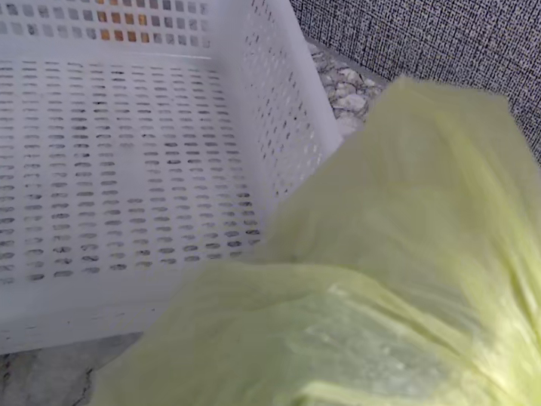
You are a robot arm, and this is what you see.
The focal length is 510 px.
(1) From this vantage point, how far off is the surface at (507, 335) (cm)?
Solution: Approximately 7.4 centimeters.
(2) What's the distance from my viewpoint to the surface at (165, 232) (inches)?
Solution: It's roughly 16.5 inches from the lens.
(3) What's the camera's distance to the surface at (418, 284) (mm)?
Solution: About 81 millimeters.
